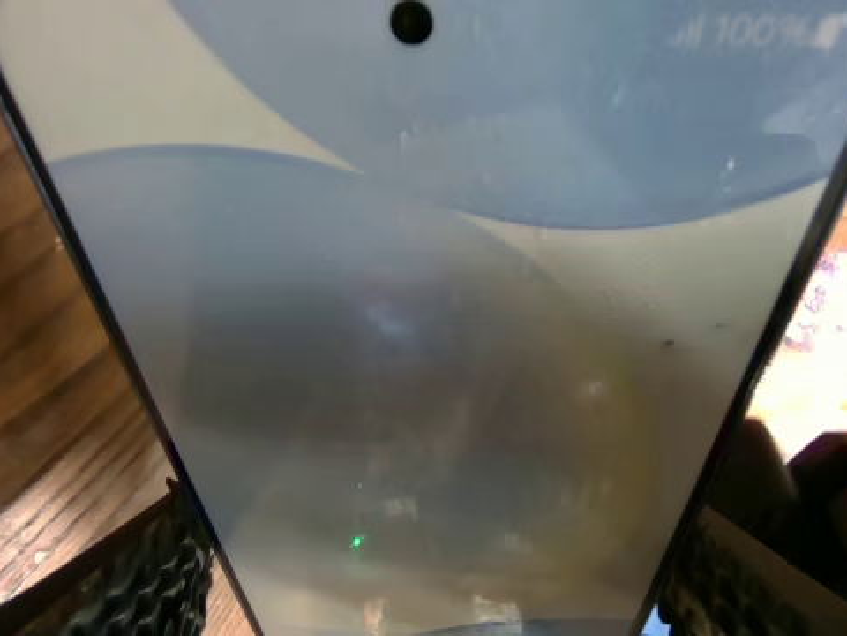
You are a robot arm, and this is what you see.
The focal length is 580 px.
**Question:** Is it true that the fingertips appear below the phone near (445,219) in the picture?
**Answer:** Yes.

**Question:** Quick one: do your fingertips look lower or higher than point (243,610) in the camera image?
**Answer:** The fingertips are higher in the camera image.

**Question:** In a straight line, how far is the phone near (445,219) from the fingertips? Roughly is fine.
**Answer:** About 2in from the phone near (445,219).

